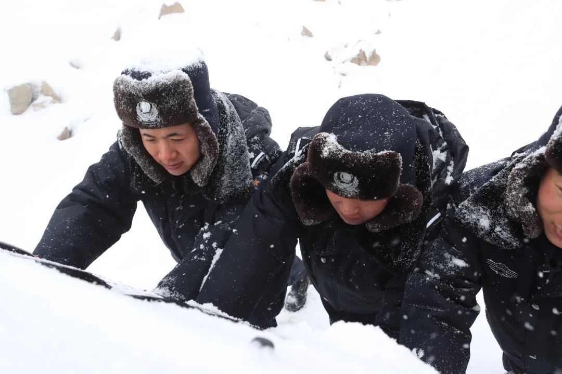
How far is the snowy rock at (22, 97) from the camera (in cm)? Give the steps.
Edges: (20, 84), (20, 114)
Actual size ≈ 34.2 cm
Apparent size = 114 − 84 = 30 px
Focal length ≈ 410 px
Distance from the camera = focal length × actual size / apparent size = 410 × 34.2 / 30 = 467.4 cm
